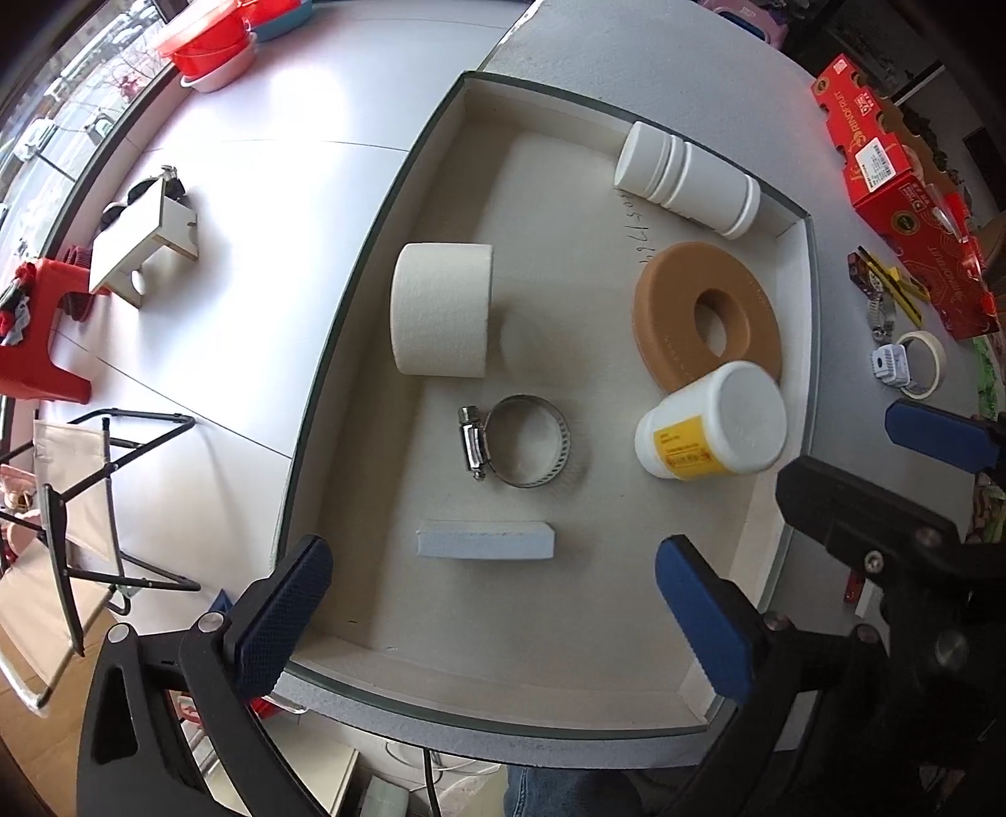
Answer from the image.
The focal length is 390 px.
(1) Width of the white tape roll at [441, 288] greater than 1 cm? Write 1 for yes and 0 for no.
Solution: 1
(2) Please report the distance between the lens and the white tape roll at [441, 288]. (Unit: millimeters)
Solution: 106 mm.
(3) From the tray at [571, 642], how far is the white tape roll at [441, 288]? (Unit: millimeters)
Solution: 152 mm.
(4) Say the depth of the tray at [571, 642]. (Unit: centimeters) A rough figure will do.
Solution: 15 cm.
